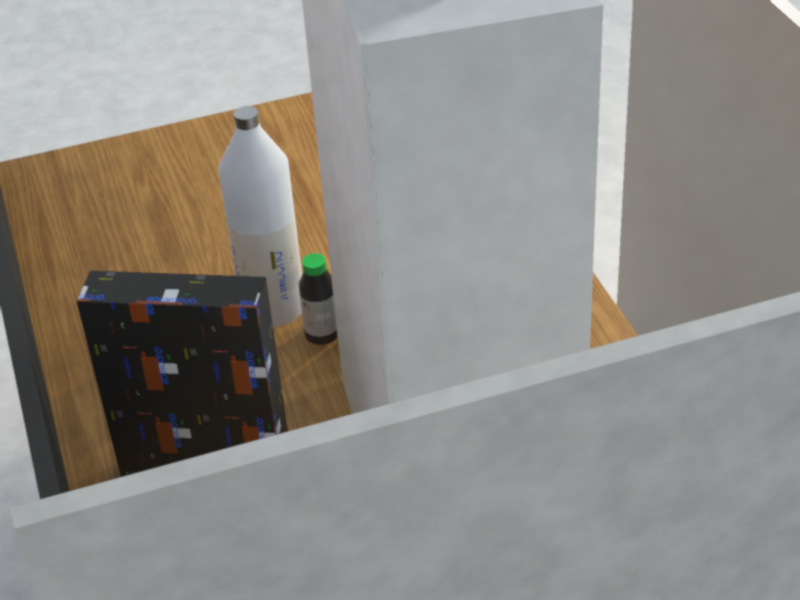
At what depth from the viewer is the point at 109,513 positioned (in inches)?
40.49

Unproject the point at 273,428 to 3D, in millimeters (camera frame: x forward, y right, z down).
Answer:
(1692, -143, 145)

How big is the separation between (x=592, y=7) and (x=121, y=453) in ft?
2.688

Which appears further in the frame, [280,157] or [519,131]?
[280,157]

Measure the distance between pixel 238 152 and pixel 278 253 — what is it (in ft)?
0.502

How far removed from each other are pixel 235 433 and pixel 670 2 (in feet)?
3.733

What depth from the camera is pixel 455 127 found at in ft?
4.214

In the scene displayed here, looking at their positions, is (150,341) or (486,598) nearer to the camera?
(486,598)

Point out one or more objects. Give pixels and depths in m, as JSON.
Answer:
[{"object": "bottle", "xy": [317, 301], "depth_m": 1.923}]

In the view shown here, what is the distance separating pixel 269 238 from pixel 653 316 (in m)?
1.122

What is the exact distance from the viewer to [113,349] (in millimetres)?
1641

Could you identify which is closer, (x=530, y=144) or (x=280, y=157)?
(x=530, y=144)

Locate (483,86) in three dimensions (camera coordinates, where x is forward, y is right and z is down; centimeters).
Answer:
(126.5, 7.0, -18.0)

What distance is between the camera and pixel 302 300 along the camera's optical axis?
76.17 inches

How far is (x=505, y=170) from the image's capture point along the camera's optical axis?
1.325 meters

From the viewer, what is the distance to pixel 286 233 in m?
1.923

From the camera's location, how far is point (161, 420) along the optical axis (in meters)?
1.705

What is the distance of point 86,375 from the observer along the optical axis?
6.398ft
